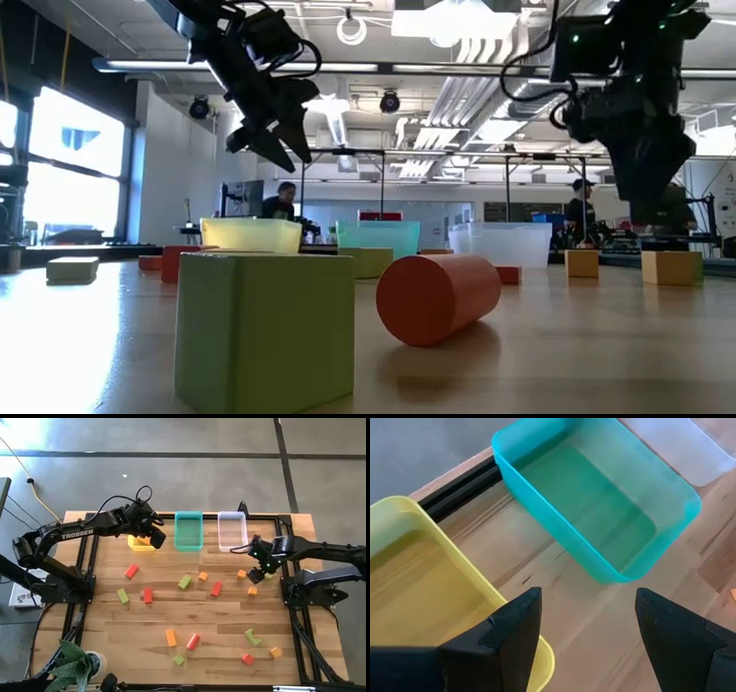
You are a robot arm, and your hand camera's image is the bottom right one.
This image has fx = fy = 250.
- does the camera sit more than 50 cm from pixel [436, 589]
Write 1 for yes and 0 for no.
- 0
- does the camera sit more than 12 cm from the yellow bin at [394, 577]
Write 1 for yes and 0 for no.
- 1
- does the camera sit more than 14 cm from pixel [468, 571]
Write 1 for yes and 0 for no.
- 1
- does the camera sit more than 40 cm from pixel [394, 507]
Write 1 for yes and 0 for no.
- 0
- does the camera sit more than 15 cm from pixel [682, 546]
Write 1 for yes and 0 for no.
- 1
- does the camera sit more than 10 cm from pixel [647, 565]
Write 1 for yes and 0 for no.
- 1
